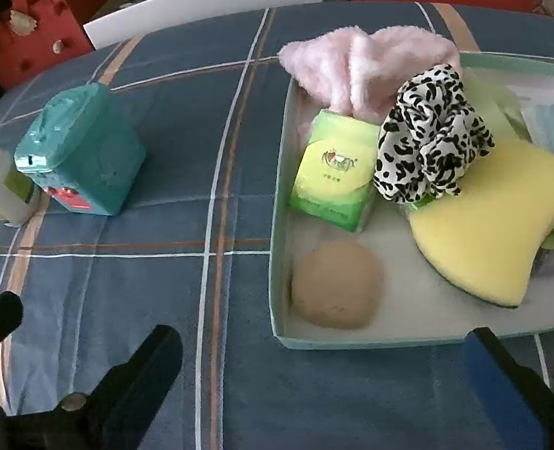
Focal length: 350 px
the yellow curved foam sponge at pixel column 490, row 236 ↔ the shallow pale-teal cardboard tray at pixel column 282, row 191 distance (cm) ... 12.1
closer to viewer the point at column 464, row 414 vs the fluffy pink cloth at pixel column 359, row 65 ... point at column 464, row 414
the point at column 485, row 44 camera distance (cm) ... 29.3
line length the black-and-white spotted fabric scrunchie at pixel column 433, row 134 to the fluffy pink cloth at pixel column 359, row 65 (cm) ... 7.7
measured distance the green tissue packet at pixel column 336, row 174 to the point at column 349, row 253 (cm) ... 4.5
